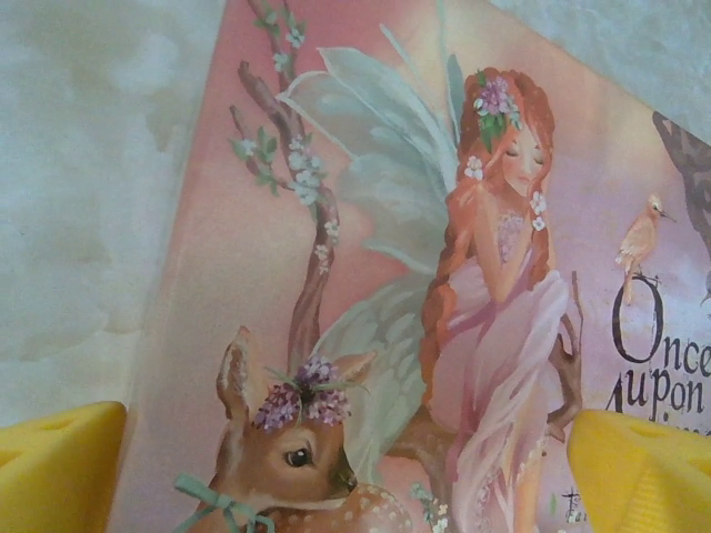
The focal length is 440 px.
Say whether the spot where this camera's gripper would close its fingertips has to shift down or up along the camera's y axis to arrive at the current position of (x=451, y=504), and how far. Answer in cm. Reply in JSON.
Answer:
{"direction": "down", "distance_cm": 1.8}

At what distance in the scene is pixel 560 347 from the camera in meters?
0.116

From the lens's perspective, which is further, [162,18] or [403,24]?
[162,18]

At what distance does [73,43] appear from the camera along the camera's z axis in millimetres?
142

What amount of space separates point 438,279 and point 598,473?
0.162 ft

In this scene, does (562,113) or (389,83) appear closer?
(389,83)

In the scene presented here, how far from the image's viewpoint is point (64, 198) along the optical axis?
139 mm

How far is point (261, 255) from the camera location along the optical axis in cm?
7.9

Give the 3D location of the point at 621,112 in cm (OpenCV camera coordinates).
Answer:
(8.4, -4.8, 13.2)

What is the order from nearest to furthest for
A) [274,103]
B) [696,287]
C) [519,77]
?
[274,103], [519,77], [696,287]

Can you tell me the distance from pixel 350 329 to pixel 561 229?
0.069 m

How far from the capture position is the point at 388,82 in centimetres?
9.3

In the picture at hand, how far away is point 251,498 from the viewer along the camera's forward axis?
0.076 m

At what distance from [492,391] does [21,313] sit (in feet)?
0.453

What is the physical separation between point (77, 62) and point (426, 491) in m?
0.164

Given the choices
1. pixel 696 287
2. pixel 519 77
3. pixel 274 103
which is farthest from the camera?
pixel 696 287

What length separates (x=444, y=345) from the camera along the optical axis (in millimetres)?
97

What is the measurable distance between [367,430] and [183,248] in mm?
50

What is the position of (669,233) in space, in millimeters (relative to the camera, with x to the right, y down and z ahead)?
(106, -12, 142)

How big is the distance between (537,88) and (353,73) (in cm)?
5.6

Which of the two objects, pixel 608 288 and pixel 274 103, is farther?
pixel 608 288

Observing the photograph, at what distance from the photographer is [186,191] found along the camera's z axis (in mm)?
74

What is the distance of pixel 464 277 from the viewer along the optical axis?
0.331ft

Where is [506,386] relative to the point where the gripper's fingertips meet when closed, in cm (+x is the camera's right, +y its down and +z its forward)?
(3.8, -0.6, 1.2)

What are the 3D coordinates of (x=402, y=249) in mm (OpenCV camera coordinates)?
(12, -4, 93)

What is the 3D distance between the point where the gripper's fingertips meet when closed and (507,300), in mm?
48

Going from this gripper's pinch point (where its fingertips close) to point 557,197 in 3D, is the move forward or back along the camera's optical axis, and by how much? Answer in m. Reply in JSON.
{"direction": "forward", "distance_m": 0.023}
